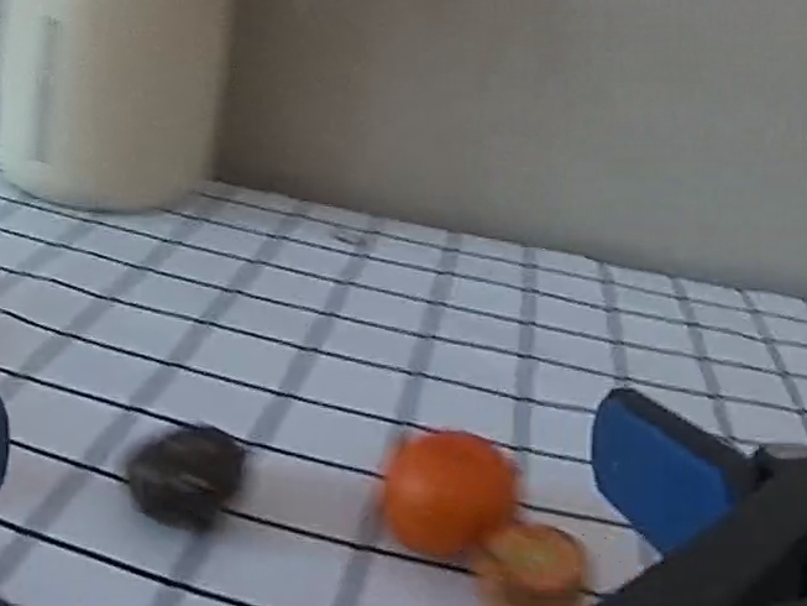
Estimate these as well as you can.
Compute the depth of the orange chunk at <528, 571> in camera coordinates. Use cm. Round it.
23 cm

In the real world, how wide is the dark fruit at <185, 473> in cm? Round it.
4 cm

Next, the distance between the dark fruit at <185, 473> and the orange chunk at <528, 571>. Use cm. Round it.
10 cm

